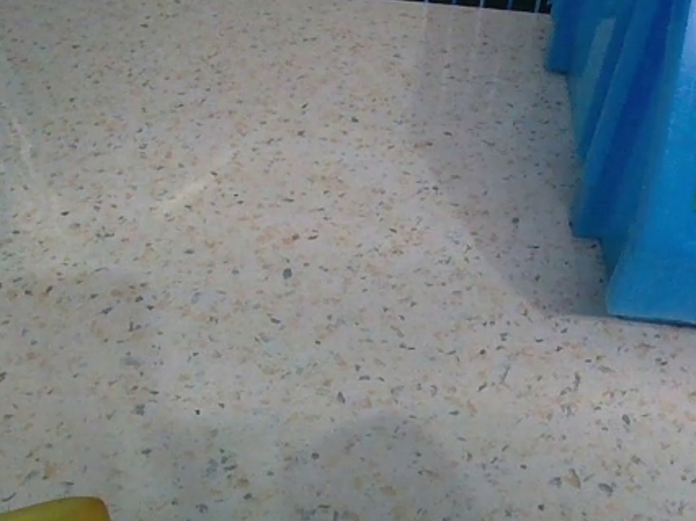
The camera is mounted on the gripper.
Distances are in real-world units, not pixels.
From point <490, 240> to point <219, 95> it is 16 centimeters.
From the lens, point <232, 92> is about 33 centimeters away.
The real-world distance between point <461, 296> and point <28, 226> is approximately 17 centimeters.
